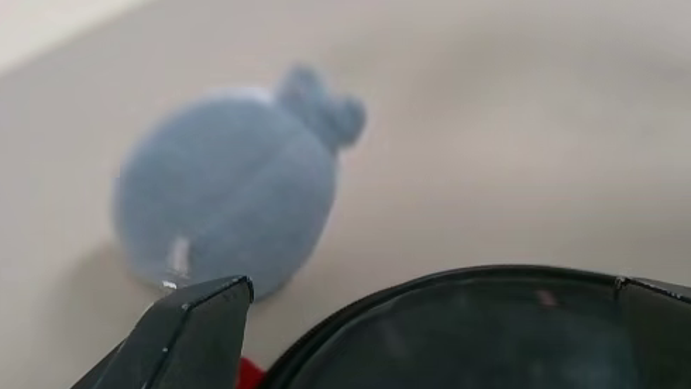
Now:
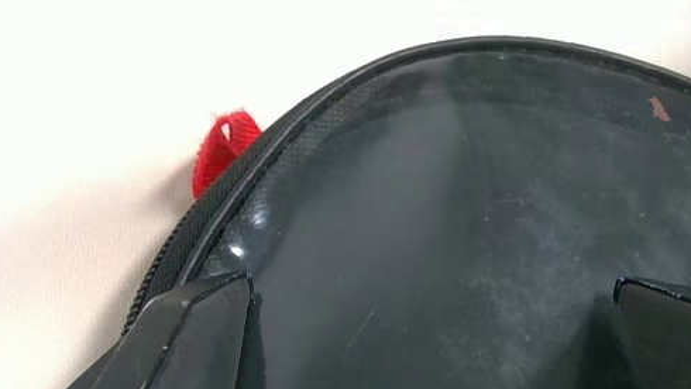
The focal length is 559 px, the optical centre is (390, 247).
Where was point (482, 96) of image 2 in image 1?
[405, 318]
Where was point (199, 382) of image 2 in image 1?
on the gripper
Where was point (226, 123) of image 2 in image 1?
hidden
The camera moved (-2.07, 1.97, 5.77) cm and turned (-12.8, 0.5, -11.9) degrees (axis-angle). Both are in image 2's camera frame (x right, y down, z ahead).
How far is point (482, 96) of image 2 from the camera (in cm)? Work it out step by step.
In image 1: (405, 318)
Lens distortion: small
Corrected for the turn = (405, 318) rotated by (12.8, -0.5, 11.9) degrees = (398, 195)
Shift in y = 195 - 96 = 99 px
Pixels from centre = 195 - 247 = -52 px
Depth = (focal length × move down - pixels from centre × move ahead) / shift = (559 × 1.97 - (-52) × 5.77) / 99 = (1101.23 - (-300.04)) / 99 = 1401.27 / 99 = 14.2 cm
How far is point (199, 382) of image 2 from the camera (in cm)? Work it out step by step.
In image 1: it moves with the camera, so can't triangulate
Depth ≈ 7.4 cm
